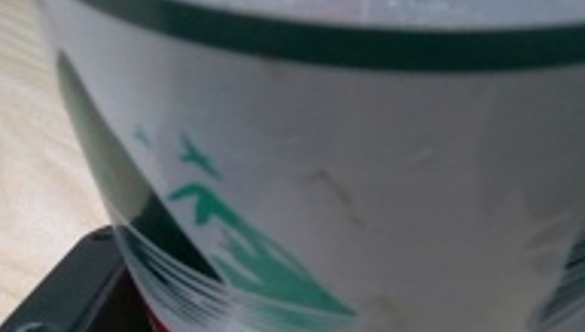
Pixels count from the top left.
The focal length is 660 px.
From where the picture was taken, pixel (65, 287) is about 7.9 centimetres away.
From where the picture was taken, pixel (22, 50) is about 23.8 centimetres away.
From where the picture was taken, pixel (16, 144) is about 20.5 centimetres away.
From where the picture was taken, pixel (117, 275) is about 8.2 centimetres away.
